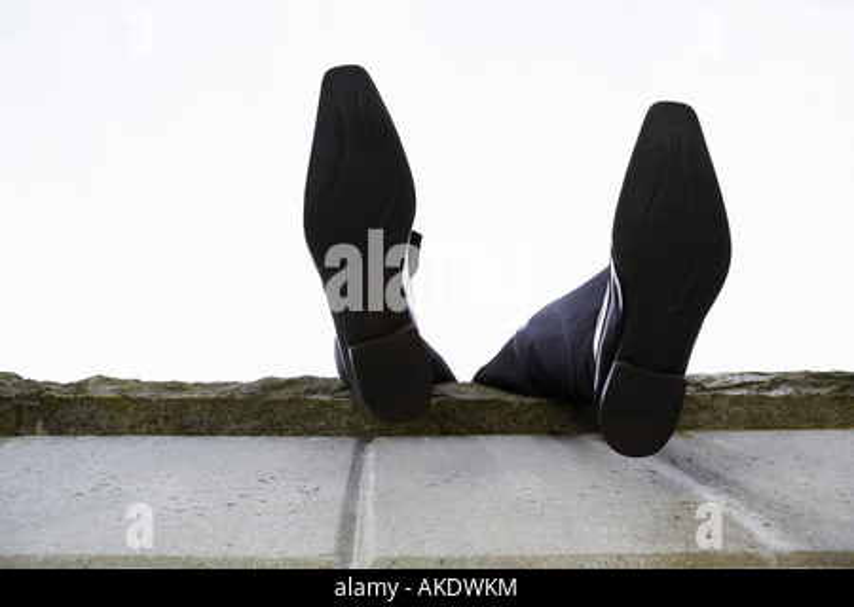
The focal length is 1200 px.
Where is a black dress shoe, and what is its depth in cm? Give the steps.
Position in the image: (659, 281)
Endpoints: (632, 452), (686, 107)
Apparent size = √((686 − 632)² + (452 − 107)²) = 349 px
Real size ≈ 29.4 cm
Depth = focal length × real size ÷ apparent size = 1200 × 29.4 ÷ 349 = 101.1 cm
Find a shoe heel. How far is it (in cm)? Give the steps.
Position in the image: (393, 374)
Endpoints: (382, 338), (405, 420)
Apparent size = √((405 − 382)² + (420 − 338)²) = 85 px
Real size ≈ 7.5 cm
Depth = focal length × real size ÷ apparent size = 1200 × 7.5 ÷ 85 = 105.9 cm
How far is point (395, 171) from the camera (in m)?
1.027
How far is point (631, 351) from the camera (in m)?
1.025
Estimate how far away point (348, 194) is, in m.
1.022
